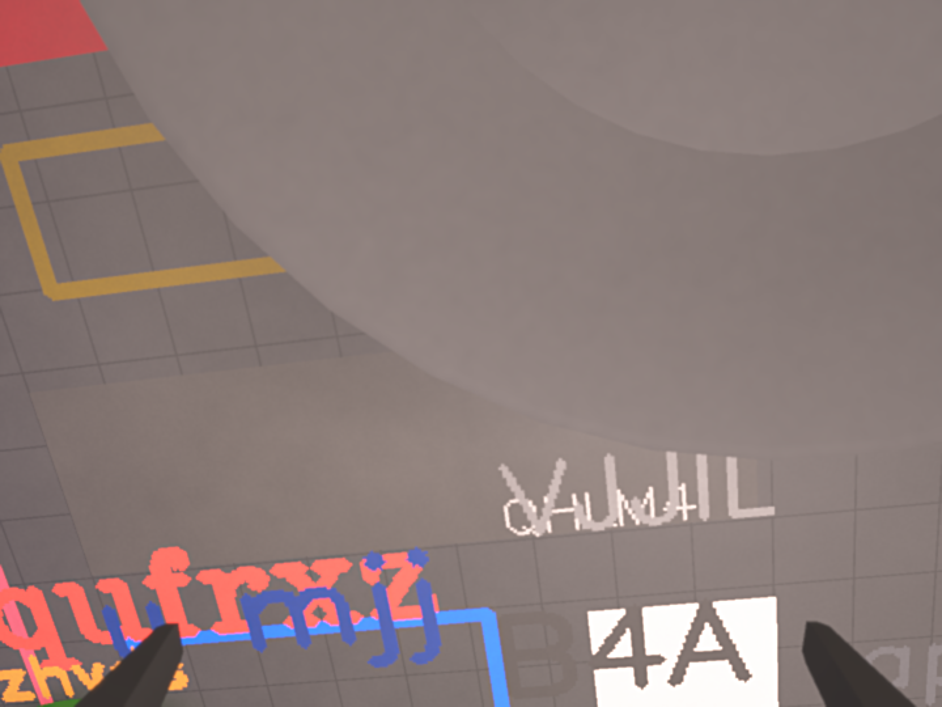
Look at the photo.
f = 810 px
What's the distance to the spot at (312, 399) from the camera position, in inches? Round it. Don't use digits. -> Seven inches
What's the distance to the spot at (15, 626) from the camera position, in inches? Round it. Don't use digits. -> Eight inches
What's the distance to the spot at (165, 39) from the camera position, in inches? Round it. Don't use digits. -> Five inches
How big is the sideways gap from the hand to the spot at (15, 626), and which way, in inches? Round it. Don't use digits. -> Five inches left
Determine whether the gripper is lined up with the spot at (165, 39) to a tolerance of 2 inches. -> No
Can you see if the spot at (312, 399) is left of the fingertips? -> Yes
